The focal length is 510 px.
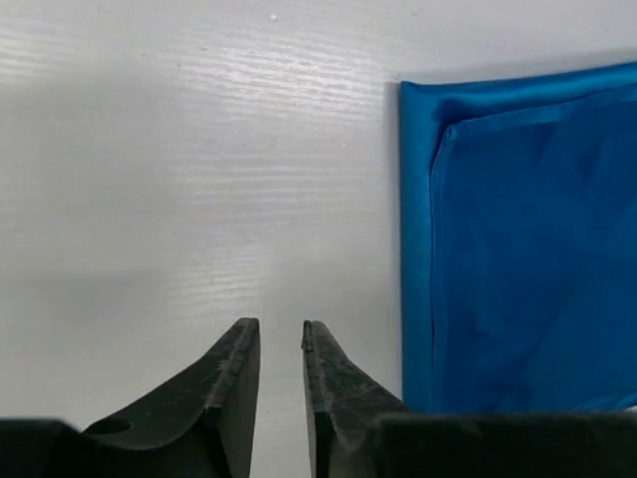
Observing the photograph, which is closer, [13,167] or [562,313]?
[13,167]

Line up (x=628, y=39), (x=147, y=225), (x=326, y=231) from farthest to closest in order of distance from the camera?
1. (x=628, y=39)
2. (x=326, y=231)
3. (x=147, y=225)

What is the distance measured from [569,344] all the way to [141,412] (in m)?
0.32

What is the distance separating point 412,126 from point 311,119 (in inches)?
1.97

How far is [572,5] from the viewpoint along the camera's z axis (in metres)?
0.27

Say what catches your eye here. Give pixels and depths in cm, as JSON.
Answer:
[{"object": "napkin", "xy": [545, 241], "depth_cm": 30.2}]

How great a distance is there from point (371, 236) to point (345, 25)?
9.3 cm

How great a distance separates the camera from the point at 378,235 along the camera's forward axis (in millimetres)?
249

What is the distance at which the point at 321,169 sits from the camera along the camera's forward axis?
22.7cm

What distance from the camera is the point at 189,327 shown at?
215mm

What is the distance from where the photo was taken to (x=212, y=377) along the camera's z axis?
10.1 centimetres

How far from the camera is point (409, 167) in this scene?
0.804ft

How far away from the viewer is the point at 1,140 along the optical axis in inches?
6.68

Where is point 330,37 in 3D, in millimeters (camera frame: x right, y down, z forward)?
(5, -82, 215)

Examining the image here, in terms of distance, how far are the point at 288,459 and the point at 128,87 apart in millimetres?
190

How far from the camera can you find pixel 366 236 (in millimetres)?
246

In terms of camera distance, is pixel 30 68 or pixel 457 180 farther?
pixel 457 180

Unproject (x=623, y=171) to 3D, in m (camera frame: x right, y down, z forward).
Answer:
(0.185, -0.041, 0.317)
